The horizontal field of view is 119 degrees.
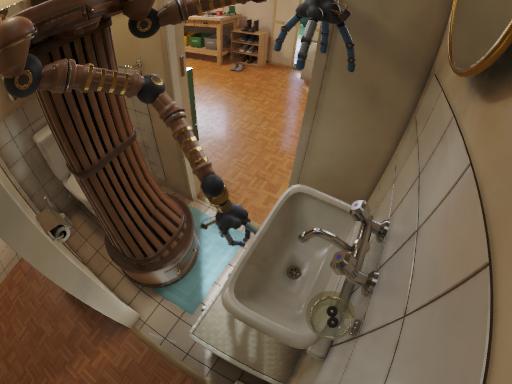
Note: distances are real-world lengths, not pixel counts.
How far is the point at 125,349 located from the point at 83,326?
0.347 meters

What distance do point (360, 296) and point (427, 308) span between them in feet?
1.017

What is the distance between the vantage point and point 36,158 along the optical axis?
1.271 m

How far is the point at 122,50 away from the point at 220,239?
4.628 feet

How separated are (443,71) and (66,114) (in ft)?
3.937

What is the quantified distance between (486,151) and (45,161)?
7.166 ft

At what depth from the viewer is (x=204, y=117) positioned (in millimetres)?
2723

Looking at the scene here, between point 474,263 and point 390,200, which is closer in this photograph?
point 474,263

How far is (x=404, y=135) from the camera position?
758mm

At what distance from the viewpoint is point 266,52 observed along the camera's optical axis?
386.5cm

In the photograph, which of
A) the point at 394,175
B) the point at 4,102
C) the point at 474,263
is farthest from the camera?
the point at 4,102

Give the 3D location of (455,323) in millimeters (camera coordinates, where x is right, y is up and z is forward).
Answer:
(186, -123, 153)

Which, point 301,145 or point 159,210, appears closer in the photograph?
point 301,145

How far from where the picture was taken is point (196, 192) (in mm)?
1920

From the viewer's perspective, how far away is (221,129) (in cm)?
257.3

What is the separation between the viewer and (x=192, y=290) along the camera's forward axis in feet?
4.697

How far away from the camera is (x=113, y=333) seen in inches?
46.28

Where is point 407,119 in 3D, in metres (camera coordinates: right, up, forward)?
(0.535, 0.256, 0.734)

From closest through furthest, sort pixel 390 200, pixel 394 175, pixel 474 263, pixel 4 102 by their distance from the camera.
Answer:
1. pixel 474 263
2. pixel 390 200
3. pixel 394 175
4. pixel 4 102

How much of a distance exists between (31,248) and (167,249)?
2.682 feet

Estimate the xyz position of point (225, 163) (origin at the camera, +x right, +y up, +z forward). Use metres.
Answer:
(-0.277, 0.259, 2.219)

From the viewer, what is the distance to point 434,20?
0.469 meters

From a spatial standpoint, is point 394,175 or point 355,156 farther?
point 355,156
